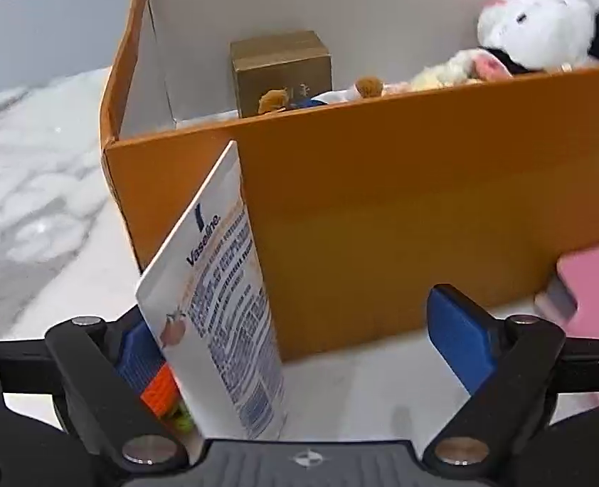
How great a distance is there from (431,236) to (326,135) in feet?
0.199

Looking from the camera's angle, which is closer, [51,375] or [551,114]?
[51,375]

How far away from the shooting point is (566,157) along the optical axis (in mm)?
176

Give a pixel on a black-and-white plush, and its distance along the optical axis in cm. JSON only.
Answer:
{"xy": [547, 28], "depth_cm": 25.4}

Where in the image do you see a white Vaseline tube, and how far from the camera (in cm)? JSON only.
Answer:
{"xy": [220, 306], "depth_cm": 13.7}

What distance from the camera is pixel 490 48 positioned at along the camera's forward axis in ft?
0.911

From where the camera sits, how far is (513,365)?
0.278 feet

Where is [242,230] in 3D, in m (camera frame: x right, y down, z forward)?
(-0.016, -0.004, 0.149)

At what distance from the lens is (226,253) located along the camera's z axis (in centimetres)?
13.9

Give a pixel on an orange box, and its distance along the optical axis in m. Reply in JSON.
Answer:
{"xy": [483, 178], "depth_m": 0.172}

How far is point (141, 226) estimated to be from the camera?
15.7cm

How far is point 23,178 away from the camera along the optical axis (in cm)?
33.3

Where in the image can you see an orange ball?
(161,388)

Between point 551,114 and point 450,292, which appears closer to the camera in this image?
point 450,292

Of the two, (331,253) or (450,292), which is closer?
(450,292)

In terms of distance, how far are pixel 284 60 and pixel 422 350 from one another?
18.3 centimetres

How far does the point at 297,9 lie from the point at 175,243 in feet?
0.839

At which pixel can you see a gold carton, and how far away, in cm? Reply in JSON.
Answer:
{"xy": [282, 67], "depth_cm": 29.7}

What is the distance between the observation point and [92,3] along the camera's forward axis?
3.976 feet

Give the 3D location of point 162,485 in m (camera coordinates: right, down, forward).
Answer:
(-0.016, 0.029, 0.058)

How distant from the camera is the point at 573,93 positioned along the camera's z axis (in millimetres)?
157

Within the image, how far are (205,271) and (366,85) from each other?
179 mm
